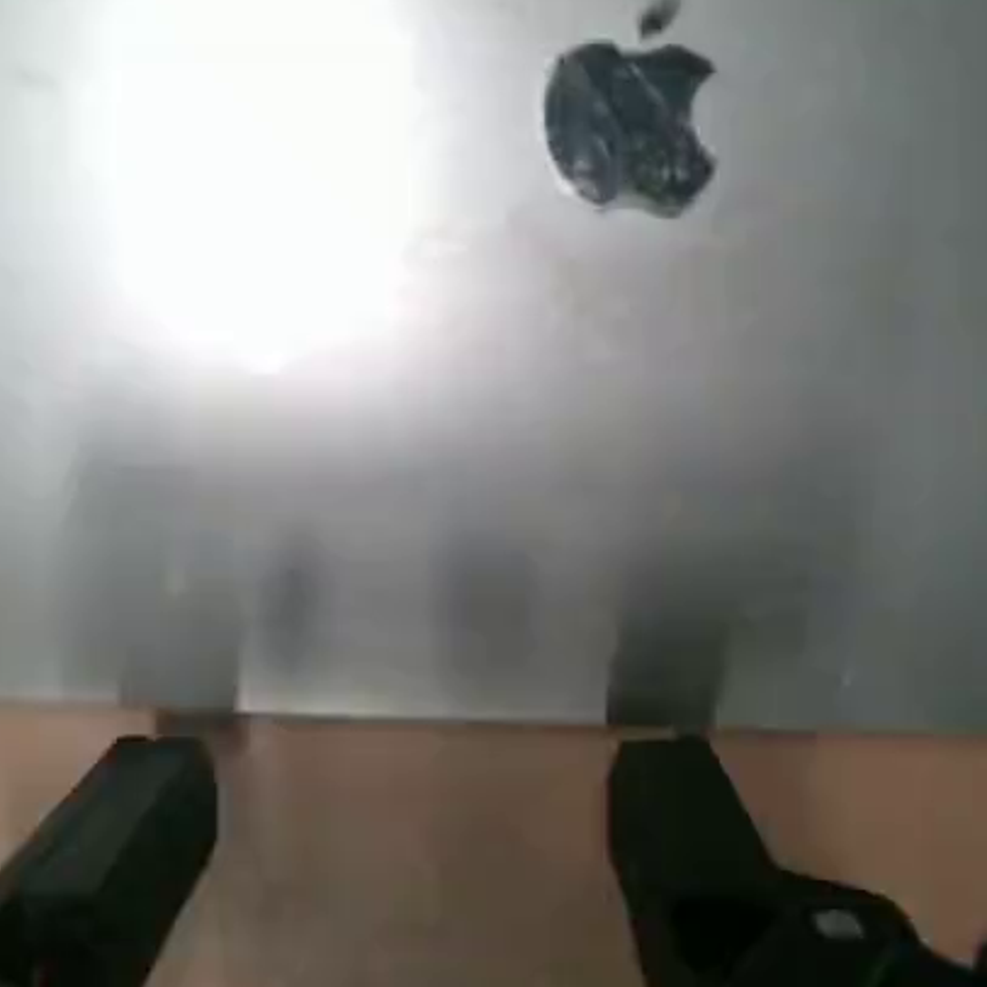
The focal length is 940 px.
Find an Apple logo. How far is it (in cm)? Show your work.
Location: (625, 147)
Edge pixels: (629, 52), (629, 202)
Apparent size = 202 − 52 = 150 px
True size ≈ 2.6 cm
Depth = focal length × true size / apparent size = 940 × 2.6 / 150 = 16.3 cm
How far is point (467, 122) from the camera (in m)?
0.16
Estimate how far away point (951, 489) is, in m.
0.17
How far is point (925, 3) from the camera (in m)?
0.17
